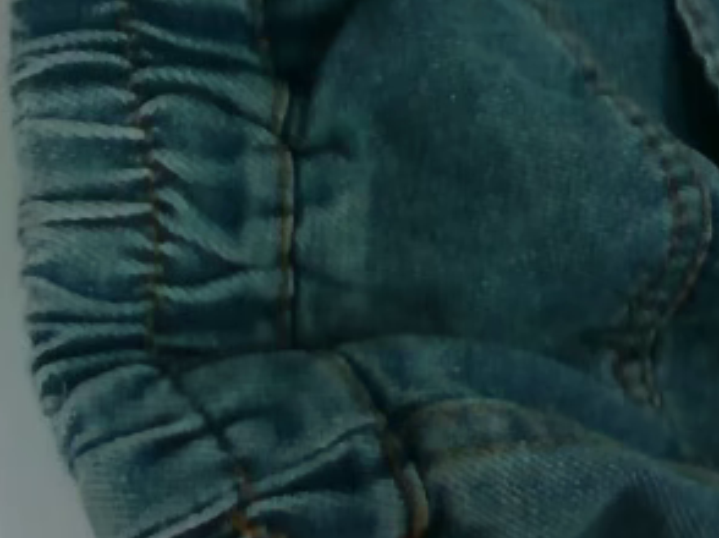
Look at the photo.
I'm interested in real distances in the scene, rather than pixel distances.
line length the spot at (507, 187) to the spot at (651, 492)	0.05 metres
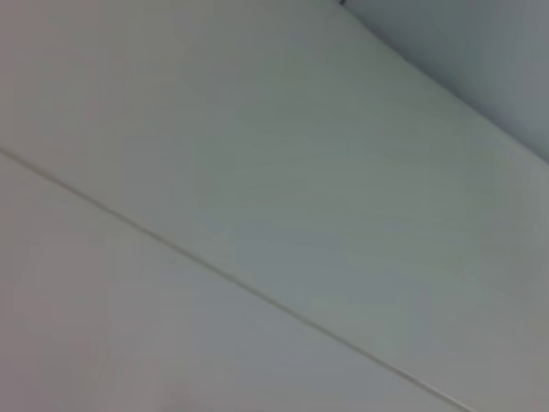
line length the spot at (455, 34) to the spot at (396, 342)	0.42 metres
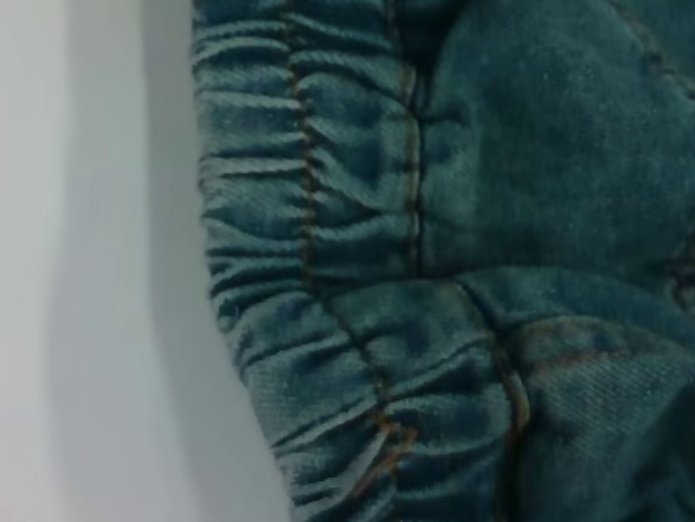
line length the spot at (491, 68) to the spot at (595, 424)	0.07 metres
